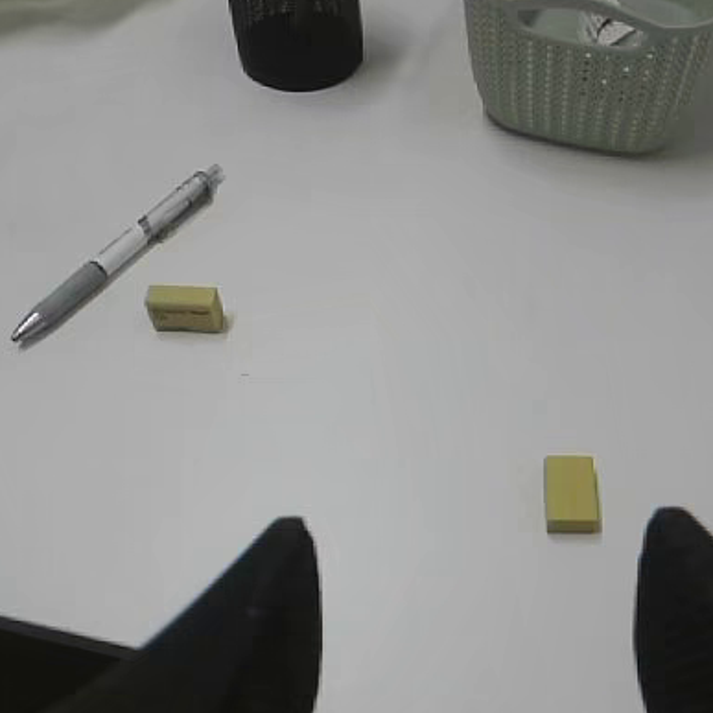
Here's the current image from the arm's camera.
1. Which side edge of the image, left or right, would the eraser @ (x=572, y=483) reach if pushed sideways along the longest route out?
Left.
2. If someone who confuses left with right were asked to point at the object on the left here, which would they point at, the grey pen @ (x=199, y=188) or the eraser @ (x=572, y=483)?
The eraser.
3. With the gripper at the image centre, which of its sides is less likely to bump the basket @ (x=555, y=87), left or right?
Left.
